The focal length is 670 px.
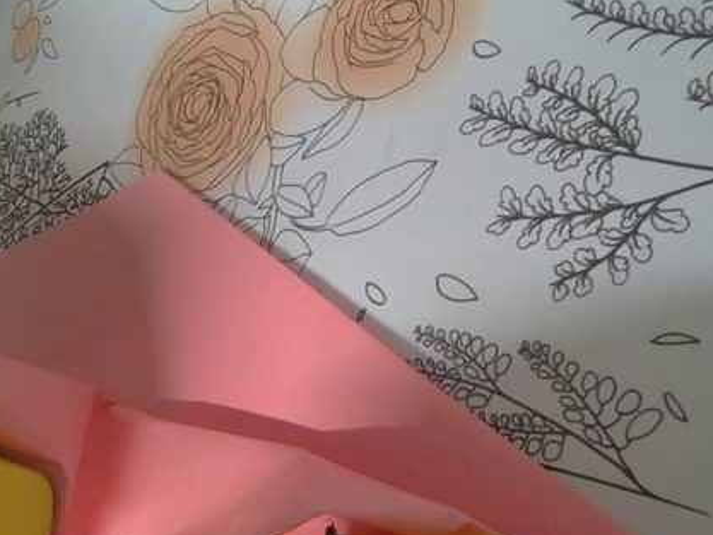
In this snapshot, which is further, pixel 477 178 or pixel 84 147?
pixel 84 147

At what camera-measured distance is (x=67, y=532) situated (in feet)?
0.331

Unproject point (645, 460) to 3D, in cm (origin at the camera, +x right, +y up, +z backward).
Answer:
(3.4, -2.3, -8.0)

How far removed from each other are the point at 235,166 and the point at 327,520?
6.7 centimetres

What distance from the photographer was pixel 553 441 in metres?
0.086

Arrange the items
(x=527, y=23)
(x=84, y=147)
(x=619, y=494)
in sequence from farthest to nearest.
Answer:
1. (x=84, y=147)
2. (x=527, y=23)
3. (x=619, y=494)

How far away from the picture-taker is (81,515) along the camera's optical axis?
10.4 cm

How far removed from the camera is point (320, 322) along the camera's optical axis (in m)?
0.107

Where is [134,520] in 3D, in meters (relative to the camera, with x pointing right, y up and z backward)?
(-0.036, -0.041, -0.104)

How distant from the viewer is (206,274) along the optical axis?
0.121m

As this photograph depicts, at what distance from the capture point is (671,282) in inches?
3.28

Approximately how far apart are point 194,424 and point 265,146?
0.052 metres

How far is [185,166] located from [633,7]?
0.083 metres

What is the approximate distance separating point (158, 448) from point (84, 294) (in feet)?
0.155

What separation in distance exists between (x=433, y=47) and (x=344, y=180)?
0.083 ft

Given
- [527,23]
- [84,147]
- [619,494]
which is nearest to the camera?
[619,494]

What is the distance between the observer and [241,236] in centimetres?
12.1

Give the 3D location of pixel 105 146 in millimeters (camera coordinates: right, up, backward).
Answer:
(-57, 27, -150)

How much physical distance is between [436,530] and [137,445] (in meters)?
0.052

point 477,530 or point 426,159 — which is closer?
point 477,530

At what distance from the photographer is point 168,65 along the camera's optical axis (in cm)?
14.4

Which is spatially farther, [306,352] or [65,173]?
[65,173]

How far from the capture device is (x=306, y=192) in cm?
11.6
